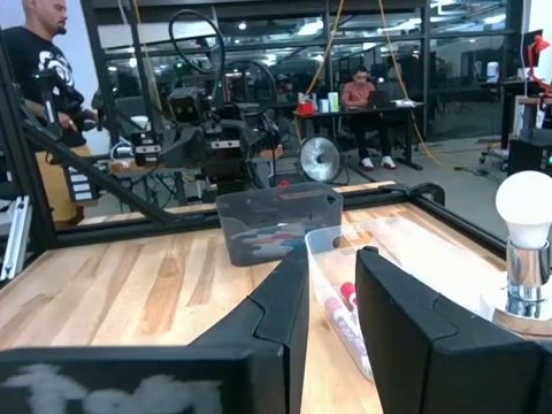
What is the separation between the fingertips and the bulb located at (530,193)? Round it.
32 cm
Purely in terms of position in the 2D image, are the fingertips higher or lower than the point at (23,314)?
higher
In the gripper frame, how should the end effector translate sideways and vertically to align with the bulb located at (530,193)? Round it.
right: 21 cm / down: 6 cm
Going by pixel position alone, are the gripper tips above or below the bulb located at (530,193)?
below
